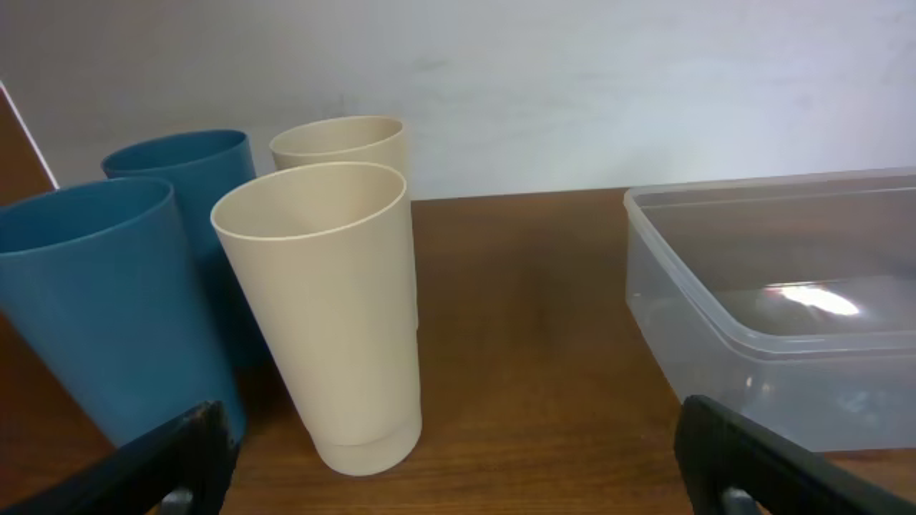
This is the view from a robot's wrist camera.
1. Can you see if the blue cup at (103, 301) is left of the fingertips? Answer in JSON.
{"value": true}
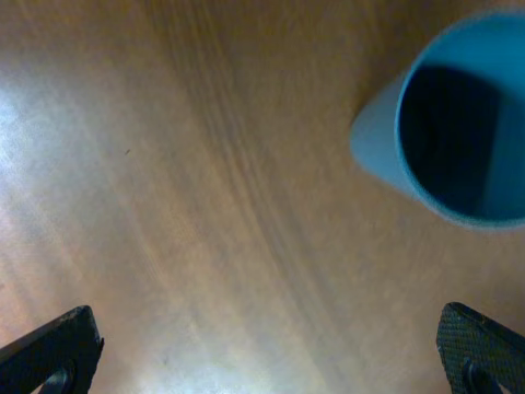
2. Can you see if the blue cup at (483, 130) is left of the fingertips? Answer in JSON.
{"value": false}
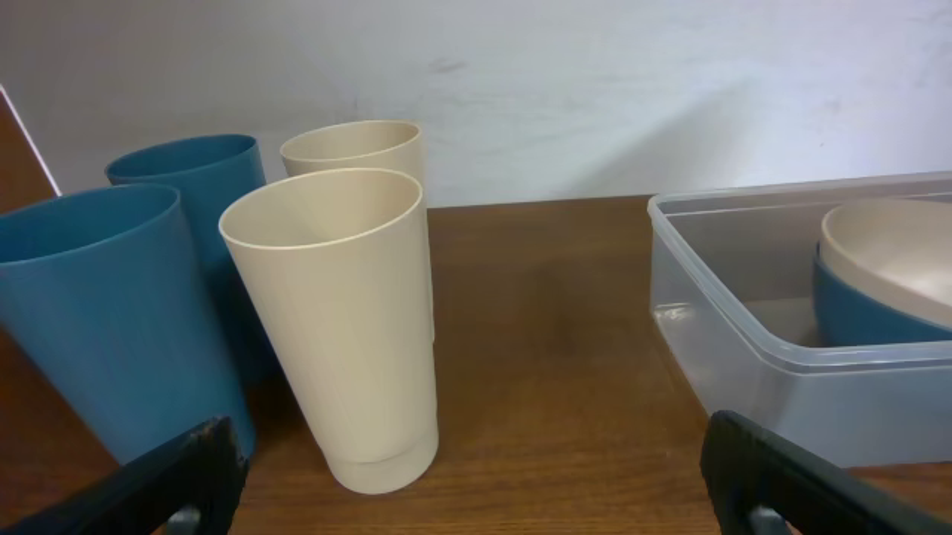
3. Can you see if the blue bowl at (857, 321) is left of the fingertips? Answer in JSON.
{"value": false}
